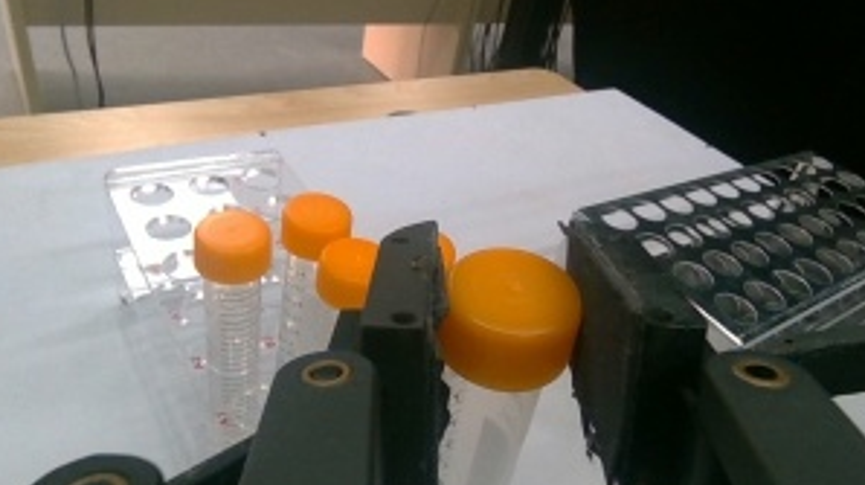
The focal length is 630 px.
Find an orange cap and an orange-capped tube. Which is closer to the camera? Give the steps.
Orange cap: at (230, 233), depth ~ 17.1 cm
Orange-capped tube: at (509, 329), depth ~ 9.4 cm
Depths: 9.4 < 17.1
Closer: orange-capped tube
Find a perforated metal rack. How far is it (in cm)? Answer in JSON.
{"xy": [790, 248], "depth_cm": 32.2}
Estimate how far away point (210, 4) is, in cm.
148.8
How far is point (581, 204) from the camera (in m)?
0.465
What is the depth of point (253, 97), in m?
0.541
